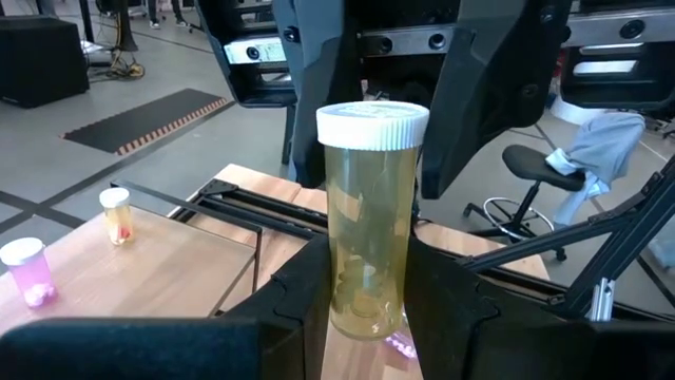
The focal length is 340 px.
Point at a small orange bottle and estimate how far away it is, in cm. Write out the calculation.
Location: (116, 214)
Edge pixels: (113, 187), (119, 244)
Size in pixels = √((119 − 113)² + (244 − 187)²) = 57 px
Physical size ≈ 6.5 cm
Depth = focal length × physical size ÷ size in pixels = 340 × 6.5 ÷ 57 = 38.8 cm
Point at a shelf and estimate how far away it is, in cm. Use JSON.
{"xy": [158, 263], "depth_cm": 36.1}
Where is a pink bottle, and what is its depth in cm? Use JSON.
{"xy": [27, 271], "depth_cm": 28.3}
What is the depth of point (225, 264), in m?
0.376
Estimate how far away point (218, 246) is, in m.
0.396
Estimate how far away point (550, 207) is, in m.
2.495
